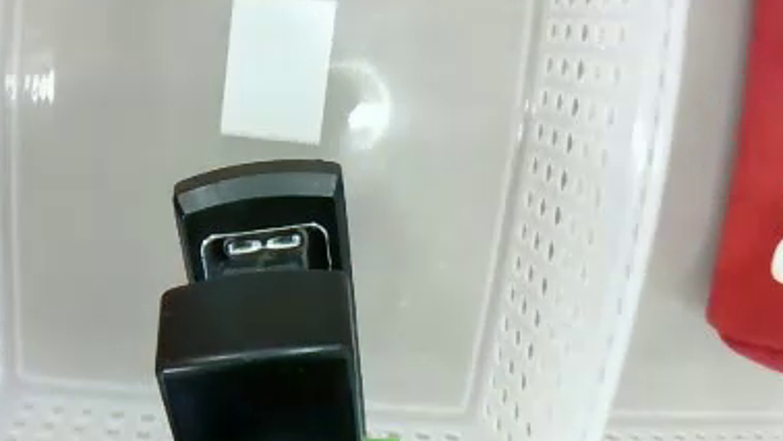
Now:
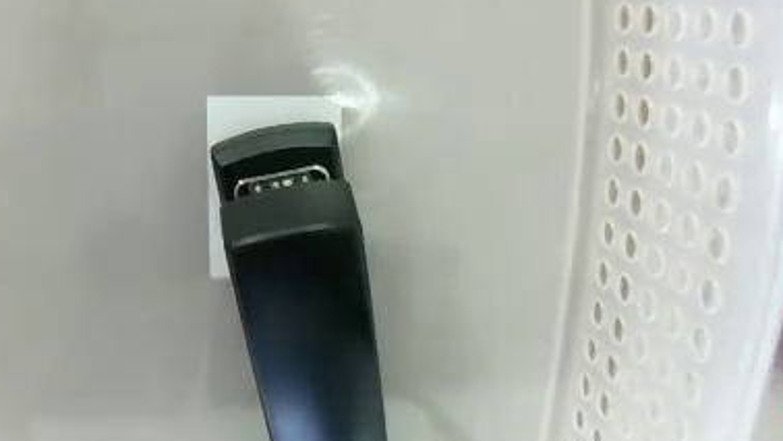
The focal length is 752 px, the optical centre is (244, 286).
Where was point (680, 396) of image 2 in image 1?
[586, 251]
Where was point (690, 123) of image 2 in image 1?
[599, 35]
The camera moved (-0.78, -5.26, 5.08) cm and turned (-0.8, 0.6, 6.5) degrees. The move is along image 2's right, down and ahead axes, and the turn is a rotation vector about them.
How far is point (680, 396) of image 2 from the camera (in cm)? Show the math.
In image 1: (586, 251)
Lens distortion: too large to triangulate
Depth by eye ≈ 16.3 cm
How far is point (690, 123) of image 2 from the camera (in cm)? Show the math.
In image 1: (599, 35)
Lens distortion: too large to triangulate
Depth by eye ≈ 15.1 cm
